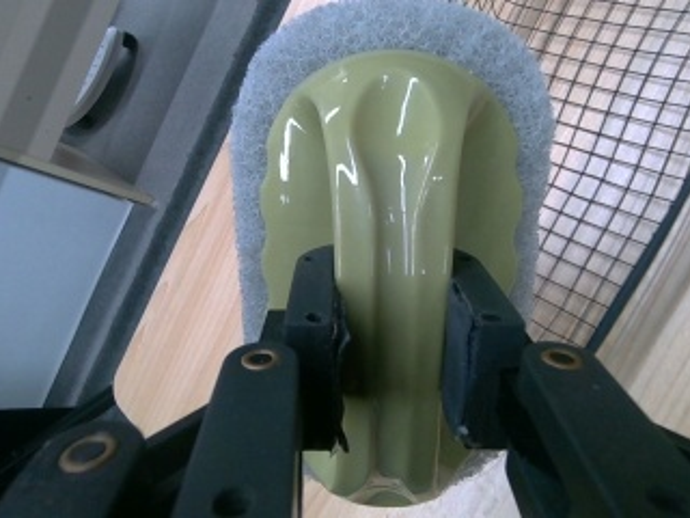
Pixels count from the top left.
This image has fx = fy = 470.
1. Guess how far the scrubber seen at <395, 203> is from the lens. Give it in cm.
8.6
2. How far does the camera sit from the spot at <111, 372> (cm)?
149.5
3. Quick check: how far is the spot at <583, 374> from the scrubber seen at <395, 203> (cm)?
4.1
